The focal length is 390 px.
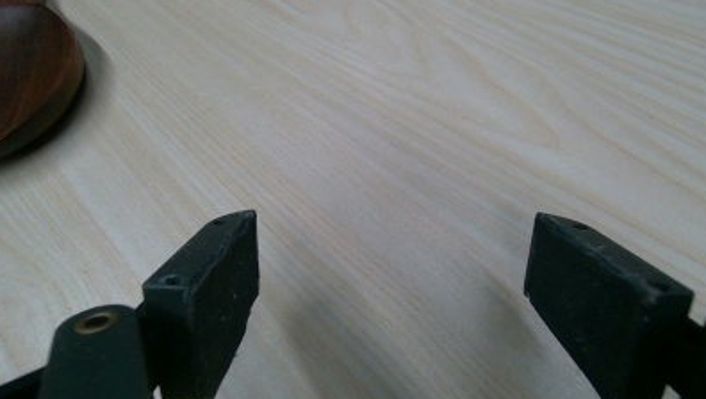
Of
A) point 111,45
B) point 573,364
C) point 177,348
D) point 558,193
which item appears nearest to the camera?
point 177,348

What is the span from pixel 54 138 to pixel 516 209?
0.586 feet

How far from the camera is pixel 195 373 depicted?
0.063m

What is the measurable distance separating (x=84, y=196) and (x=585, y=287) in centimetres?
15.8

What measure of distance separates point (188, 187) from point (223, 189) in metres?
0.013

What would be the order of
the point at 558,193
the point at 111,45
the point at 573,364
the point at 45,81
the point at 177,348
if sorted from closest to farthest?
the point at 177,348 < the point at 573,364 < the point at 558,193 < the point at 45,81 < the point at 111,45

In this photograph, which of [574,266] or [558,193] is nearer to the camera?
[574,266]

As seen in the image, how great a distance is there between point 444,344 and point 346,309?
29 millimetres

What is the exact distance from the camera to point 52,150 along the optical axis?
0.153m

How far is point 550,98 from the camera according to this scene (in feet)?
0.489

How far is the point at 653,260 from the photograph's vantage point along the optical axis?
0.114 m

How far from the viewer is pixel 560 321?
0.081 metres

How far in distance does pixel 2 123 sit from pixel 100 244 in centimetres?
6.8

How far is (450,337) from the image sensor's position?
0.107 m

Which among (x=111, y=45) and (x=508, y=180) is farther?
(x=111, y=45)

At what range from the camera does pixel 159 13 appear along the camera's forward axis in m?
0.194

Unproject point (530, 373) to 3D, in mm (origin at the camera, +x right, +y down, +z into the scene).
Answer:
(47, 46, 101)

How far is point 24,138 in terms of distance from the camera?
140 mm

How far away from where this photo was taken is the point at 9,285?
0.408 ft

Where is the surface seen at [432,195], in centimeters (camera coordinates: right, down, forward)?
(2.7, -0.1, 13.1)

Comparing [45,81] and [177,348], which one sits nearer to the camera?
[177,348]

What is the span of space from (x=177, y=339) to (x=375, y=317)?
0.062m

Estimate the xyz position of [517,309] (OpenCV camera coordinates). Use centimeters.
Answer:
(4.7, 3.1, 11.0)
